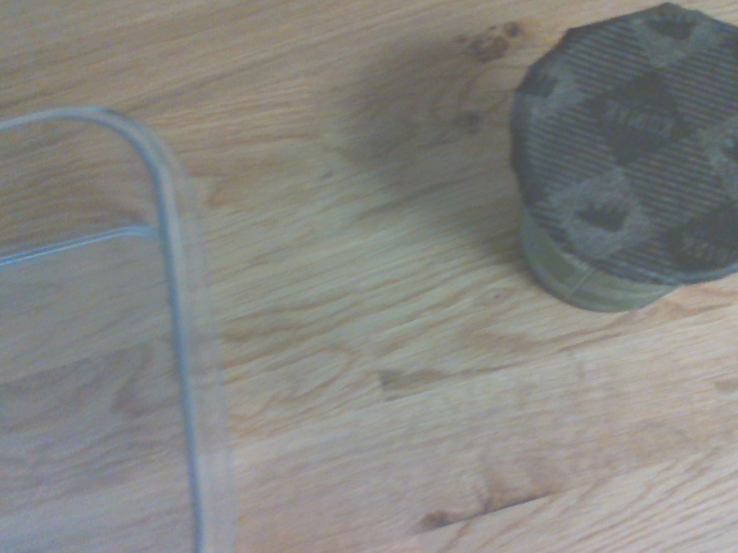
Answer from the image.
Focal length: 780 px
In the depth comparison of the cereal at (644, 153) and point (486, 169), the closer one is the cereal at (644, 153).
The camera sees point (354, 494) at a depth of 31.0 centimetres.
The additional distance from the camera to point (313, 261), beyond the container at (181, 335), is 8.9 centimetres.
